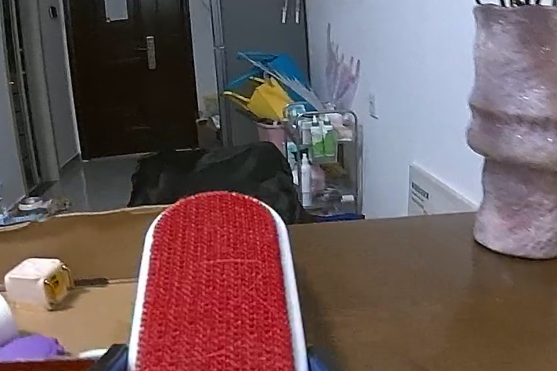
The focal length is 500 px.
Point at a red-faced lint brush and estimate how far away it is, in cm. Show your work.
Pixel: (217, 338)
Edges: (128, 362), (305, 343)
Span in pixels = √((305 − 128)² + (362 − 343)²) = 178 px
Actual span ≈ 4.8 cm
Depth = focal length × actual span ÷ span in pixels = 500 × 4.8 ÷ 178 = 13.5 cm
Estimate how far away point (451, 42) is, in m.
1.050
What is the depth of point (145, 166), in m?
1.477
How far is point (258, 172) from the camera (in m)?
1.496
